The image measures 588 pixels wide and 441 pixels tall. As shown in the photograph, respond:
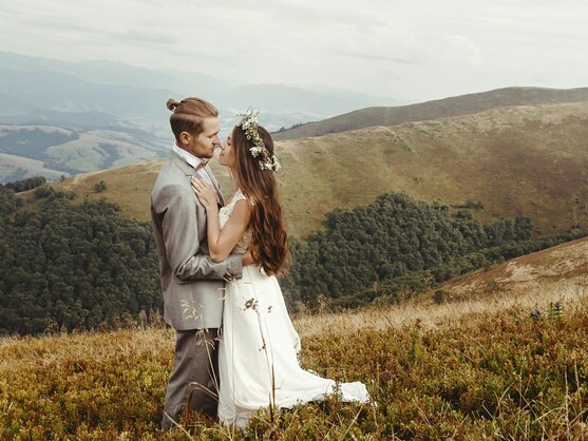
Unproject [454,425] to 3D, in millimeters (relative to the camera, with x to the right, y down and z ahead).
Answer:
(1205, 1543, 3755)

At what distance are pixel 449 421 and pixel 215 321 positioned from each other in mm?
2091

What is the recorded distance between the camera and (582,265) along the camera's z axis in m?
44.3

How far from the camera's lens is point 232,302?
4504mm

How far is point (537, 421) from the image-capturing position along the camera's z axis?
12.0 feet

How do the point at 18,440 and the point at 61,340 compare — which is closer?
the point at 18,440

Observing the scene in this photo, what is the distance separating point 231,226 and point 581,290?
9.19m

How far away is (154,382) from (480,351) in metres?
4.07

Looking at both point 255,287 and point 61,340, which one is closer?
point 255,287

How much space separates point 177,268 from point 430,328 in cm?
484

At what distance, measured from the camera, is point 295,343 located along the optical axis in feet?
16.4

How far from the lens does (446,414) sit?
4101 millimetres

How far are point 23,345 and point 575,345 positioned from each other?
416 inches

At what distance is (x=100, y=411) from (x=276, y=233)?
3.02 metres

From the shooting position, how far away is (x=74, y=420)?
5533mm

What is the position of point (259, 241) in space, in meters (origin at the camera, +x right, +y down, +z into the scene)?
(-0.31, 0.18, 4.49)

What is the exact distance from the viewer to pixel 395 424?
4.14m

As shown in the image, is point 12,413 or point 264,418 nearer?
point 264,418

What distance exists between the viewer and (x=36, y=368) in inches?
301

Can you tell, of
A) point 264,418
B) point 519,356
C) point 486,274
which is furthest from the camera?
point 486,274

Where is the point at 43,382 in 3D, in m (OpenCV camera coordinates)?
(-3.43, 2.22, 6.90)

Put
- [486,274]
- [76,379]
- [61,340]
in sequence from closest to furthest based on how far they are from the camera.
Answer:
[76,379] → [61,340] → [486,274]

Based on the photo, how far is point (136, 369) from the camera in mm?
7047
